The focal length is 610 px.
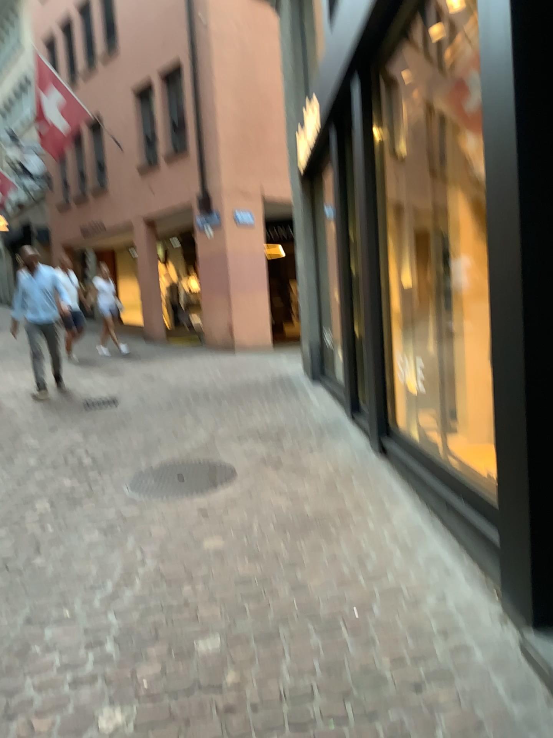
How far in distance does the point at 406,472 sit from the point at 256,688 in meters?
1.82

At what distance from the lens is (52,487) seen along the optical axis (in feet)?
13.1

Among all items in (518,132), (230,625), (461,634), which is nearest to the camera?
(518,132)

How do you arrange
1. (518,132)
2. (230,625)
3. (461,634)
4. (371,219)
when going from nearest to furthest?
(518,132) < (461,634) < (230,625) < (371,219)

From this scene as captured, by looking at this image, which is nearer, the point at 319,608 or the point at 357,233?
the point at 319,608

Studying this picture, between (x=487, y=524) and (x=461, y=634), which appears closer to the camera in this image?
(x=461, y=634)

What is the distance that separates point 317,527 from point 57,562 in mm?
1238

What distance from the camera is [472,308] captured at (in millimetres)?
4027

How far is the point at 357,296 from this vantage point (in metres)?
4.09

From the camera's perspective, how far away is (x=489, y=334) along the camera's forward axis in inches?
79.0

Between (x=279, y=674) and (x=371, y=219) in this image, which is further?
(x=371, y=219)

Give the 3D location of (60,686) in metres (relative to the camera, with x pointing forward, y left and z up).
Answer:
(1.99, 0.69, -1.05)

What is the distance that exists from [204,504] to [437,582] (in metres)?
1.47

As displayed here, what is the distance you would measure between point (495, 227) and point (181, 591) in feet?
6.00

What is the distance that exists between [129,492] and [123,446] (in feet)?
3.61

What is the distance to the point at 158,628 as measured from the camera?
7.39ft

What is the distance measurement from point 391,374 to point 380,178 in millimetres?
1279

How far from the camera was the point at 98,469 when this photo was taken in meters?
4.25

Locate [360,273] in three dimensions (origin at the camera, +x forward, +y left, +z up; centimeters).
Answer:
(406, -56, 57)

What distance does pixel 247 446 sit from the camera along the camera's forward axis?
14.8 feet

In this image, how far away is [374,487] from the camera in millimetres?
3461

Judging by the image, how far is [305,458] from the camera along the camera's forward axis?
4098mm

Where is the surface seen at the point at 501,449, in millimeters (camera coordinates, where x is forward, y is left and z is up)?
(2041, -751, -295)
